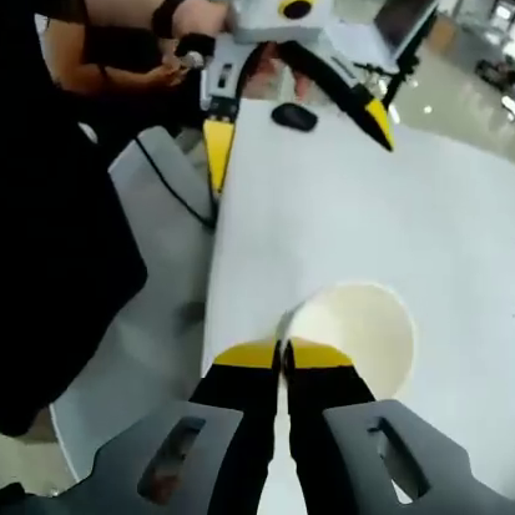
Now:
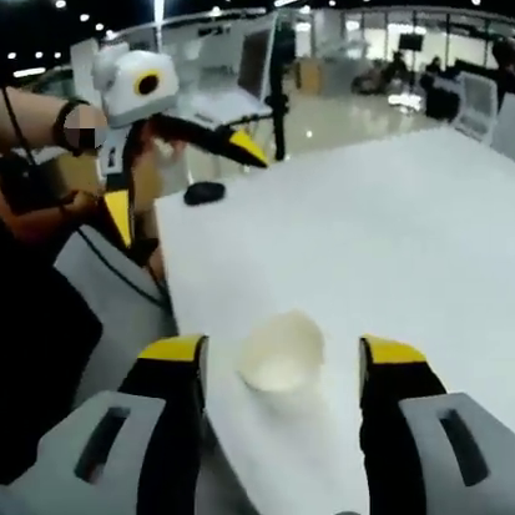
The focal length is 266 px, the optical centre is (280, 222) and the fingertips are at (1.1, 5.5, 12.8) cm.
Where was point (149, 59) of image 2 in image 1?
out of view
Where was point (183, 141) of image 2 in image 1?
[309, 79]
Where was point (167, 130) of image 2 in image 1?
[295, 60]
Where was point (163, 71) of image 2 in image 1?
[319, 0]
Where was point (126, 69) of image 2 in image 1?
out of view
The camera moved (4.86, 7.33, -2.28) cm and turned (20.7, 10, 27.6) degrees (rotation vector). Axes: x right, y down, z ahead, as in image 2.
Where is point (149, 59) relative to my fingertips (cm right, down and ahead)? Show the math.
Same point in image 1: out of view, so can't triangulate
Depth ≈ 19.1 cm
Right of the camera ≈ -12.3 cm
Down from the camera ≈ -15.3 cm
From the fingertips = (right, down, depth) - fingertips = (-12.3, -15.3, 19.1) - (1.1, 5.5, 12.8) = (-13.4, -20.8, 6.3) cm
Between the fingers? no
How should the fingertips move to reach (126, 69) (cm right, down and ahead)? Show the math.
Same point in image 1: out of view, so can't triangulate
Depth ≈ 18.1 cm
Right of the camera ≈ -13.9 cm
Down from the camera ≈ -13.9 cm
From the fingertips = (right, down, depth) - fingertips = (-13.9, -13.9, 18.1) - (1.1, 5.5, 12.8) = (-15.0, -19.4, 5.3) cm
Between the fingers? no
